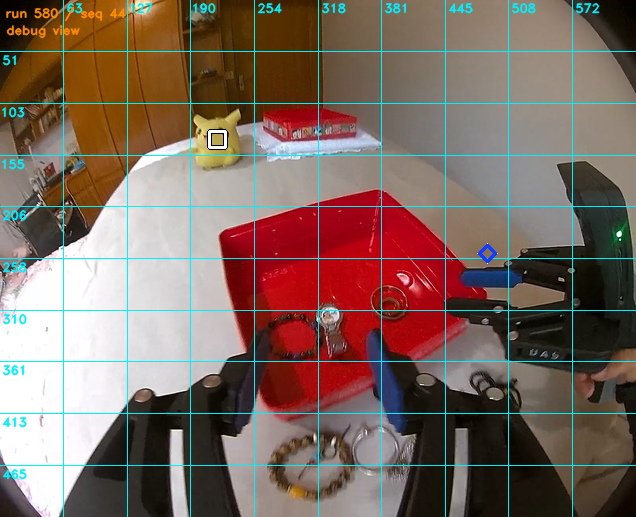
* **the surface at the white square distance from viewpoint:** 50.5 cm
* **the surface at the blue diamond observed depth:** 35.6 cm
